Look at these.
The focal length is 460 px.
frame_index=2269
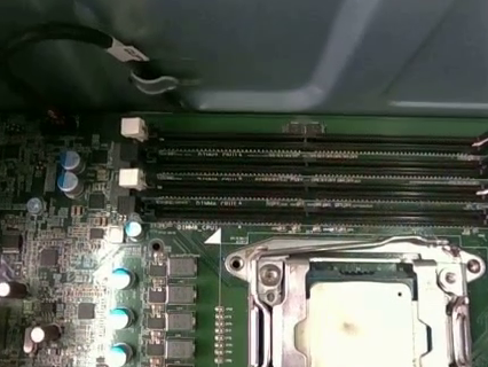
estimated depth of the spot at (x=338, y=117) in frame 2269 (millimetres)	196
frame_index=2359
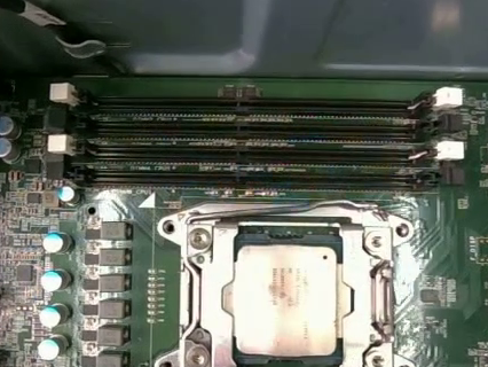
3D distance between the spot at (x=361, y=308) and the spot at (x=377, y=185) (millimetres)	50
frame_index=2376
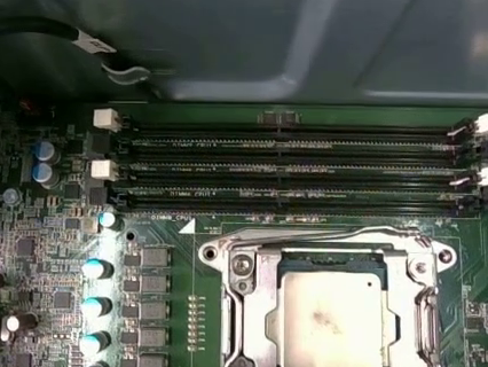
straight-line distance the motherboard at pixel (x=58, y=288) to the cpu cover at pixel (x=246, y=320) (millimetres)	77
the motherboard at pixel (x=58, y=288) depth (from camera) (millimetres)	174
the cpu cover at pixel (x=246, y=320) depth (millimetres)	170
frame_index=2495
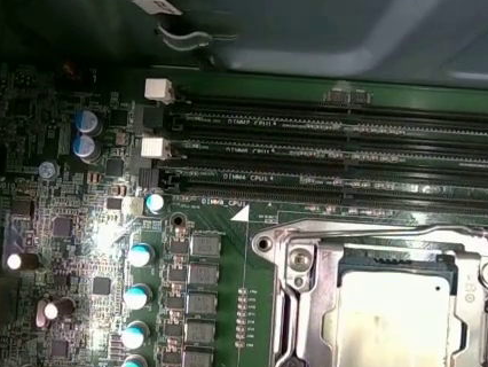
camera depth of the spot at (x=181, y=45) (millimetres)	155
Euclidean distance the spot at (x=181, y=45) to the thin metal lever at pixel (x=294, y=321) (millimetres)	102
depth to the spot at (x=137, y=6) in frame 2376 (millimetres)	138
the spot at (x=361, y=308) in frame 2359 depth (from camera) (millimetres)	173
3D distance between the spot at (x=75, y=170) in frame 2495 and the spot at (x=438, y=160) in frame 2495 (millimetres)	134
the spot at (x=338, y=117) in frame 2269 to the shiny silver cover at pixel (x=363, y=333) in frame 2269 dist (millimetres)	88
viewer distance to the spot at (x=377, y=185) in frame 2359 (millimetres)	187
